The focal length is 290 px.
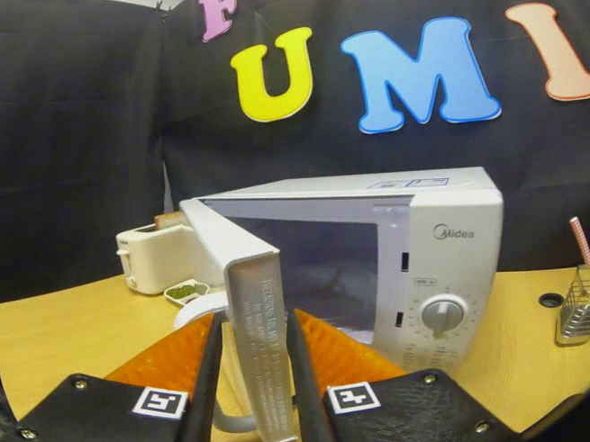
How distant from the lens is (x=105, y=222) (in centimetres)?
100.3

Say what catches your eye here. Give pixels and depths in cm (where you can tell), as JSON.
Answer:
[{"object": "white microwave", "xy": [433, 258], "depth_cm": 21.6}, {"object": "microwave door", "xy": [258, 330], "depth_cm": 13.3}, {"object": "white toaster", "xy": [154, 258], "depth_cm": 58.5}, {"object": "wire mesh holder", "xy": [585, 303]}, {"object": "wooden table", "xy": [64, 339], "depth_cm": 36.3}, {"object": "striped straw", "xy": [581, 240]}]

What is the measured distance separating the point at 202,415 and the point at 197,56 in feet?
4.116

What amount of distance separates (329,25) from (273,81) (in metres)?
0.263

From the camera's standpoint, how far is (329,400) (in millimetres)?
70

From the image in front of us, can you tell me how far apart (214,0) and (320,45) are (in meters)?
0.650

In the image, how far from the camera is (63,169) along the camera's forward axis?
32.99 inches

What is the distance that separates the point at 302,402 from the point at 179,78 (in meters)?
1.300

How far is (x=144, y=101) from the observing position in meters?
1.063

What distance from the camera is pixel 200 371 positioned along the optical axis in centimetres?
8.9

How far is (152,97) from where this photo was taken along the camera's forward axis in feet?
3.580

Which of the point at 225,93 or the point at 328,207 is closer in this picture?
the point at 328,207

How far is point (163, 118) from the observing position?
3.684 feet

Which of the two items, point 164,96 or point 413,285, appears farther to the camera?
point 164,96

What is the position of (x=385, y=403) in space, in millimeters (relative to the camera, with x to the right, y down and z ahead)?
(28, 59, 64)

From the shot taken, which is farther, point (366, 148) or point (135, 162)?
point (135, 162)

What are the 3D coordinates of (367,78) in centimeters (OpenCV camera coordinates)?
(19.0, -39.1, 63.0)

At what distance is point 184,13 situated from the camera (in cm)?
96.1
